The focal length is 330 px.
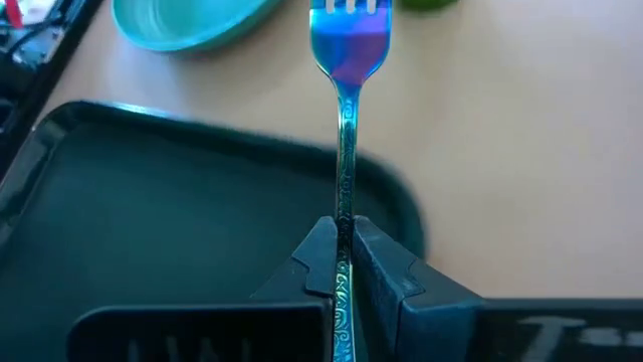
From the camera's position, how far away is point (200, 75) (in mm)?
353

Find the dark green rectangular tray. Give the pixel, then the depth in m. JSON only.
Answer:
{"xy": [152, 221], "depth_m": 0.294}

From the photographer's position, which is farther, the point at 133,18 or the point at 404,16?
the point at 133,18

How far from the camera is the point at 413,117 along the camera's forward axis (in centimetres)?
25.5

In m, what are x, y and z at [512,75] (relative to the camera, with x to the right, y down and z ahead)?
(0.141, -0.074, 0.237)

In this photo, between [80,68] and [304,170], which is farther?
[80,68]

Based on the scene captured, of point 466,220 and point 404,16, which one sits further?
point 404,16

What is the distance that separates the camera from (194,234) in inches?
10.93

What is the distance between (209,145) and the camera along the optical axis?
298mm

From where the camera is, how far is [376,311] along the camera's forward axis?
2.89 inches

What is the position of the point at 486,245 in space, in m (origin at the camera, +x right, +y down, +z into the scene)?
(0.109, 0.045, 0.214)

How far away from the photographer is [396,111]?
0.856ft

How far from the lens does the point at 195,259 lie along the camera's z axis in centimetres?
27.1

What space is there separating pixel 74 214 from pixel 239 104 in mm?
200

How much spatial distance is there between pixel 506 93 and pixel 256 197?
20.5cm

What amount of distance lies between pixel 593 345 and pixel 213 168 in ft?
0.940

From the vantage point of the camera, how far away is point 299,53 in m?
0.313

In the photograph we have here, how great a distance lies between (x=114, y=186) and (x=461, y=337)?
0.356m

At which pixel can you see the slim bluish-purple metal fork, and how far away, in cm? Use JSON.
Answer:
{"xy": [349, 60], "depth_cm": 9.9}
